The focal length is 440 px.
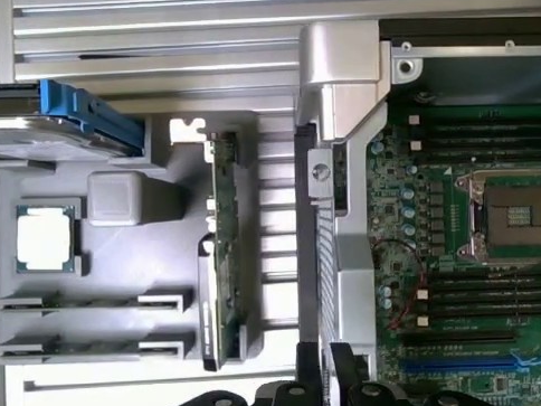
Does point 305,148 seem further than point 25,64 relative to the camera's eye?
No

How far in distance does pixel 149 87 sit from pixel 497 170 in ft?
0.986

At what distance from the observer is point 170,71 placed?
1.247 ft

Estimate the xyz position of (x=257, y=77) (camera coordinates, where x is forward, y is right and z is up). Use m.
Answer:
(0.377, -0.011, 0.108)

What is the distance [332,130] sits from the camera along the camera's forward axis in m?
0.213

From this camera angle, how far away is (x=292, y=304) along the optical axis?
1.225 ft

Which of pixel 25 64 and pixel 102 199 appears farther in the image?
pixel 25 64

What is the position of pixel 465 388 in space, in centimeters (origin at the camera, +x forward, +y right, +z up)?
(34.9, 15.7, -15.0)

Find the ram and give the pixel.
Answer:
(101, 302)

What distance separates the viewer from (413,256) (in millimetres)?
352

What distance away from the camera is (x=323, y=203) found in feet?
0.875

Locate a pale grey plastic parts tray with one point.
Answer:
(134, 253)

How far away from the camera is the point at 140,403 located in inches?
14.82

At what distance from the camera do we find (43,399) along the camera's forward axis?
380 mm

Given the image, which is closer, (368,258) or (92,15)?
(368,258)

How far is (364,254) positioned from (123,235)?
0.766ft

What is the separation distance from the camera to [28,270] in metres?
0.362

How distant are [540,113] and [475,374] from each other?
21.9 cm

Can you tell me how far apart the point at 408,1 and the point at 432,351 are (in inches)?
11.63

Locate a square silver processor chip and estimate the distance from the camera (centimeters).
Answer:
(45, 236), 36.1 centimeters
